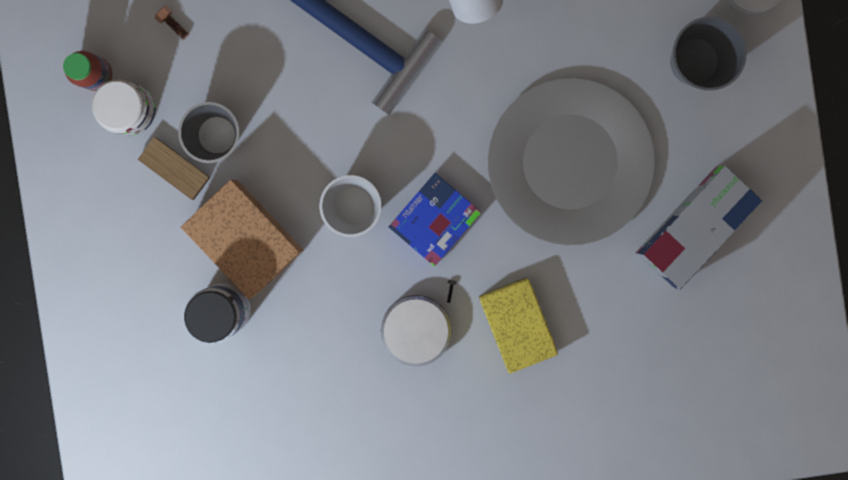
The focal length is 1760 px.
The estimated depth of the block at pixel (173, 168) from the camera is 7.0 ft.
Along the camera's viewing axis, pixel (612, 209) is 7.0 ft out.
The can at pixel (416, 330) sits 6.9 ft from the camera.
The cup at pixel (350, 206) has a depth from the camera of 7.0 ft.
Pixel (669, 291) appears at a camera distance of 7.0 ft.
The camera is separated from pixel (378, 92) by 7.0 ft.
